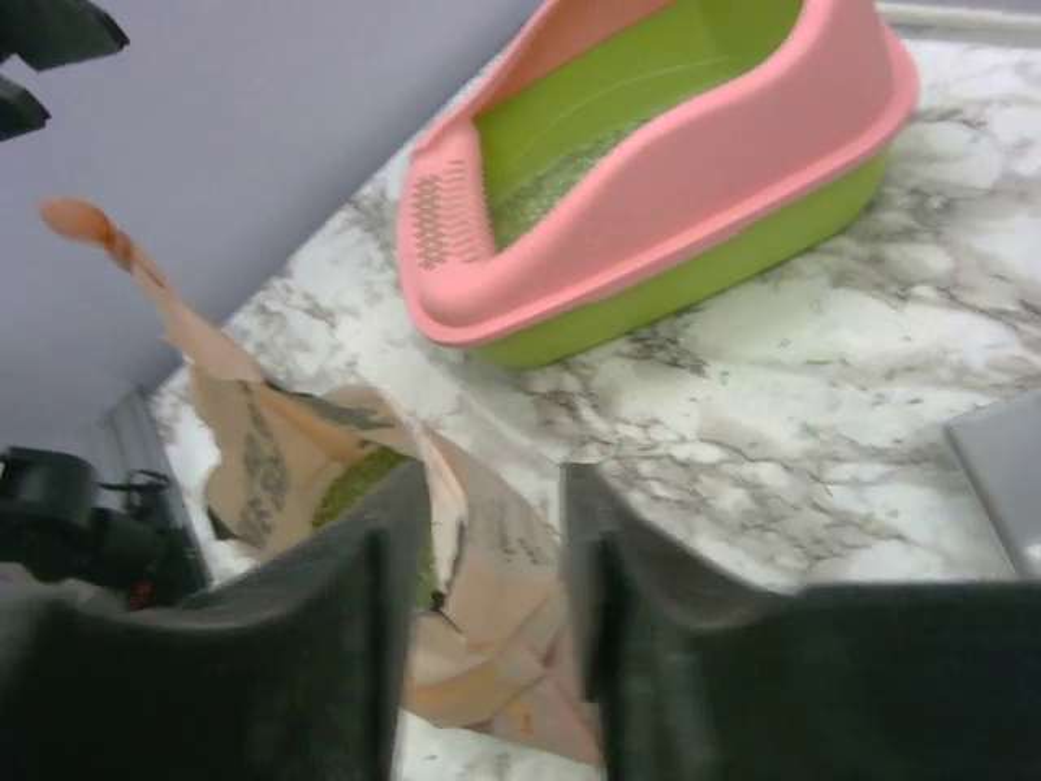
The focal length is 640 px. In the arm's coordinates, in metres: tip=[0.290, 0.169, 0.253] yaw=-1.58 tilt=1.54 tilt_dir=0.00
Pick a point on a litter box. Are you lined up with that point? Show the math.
Litter box: pixel (648, 150)
Spot straight below the gripper: (714, 689)
Offset right in the picture ≈ 0.043 m, ignoring height (the point only appears left of the landing spot because of the viewpoint)
Offset up in the picture ≈ 0.241 m
Picture right, in the arm's axes = (cos(yaw), sin(yaw)) = (cos(-1.58), sin(-1.58)) = (-0.009, -1.000)
Picture up, in the arm's axes = (-sin(yaw), cos(yaw)) = (1.000, -0.009)
Move = offset right * picture right + offset up * picture up = 0.043 * (-0.009, -1.000) + 0.241 * (1.000, -0.009) = (0.241, -0.045) m
Target = tip + move = (0.290, 0.169) + (0.241, -0.045) = (0.531, 0.124) m
Distance to move = sqrt(0.241^2 + (-0.045)^2) = 0.245 m
Lined up (within 0.02 m)? 0.245 >= 0.02, so no
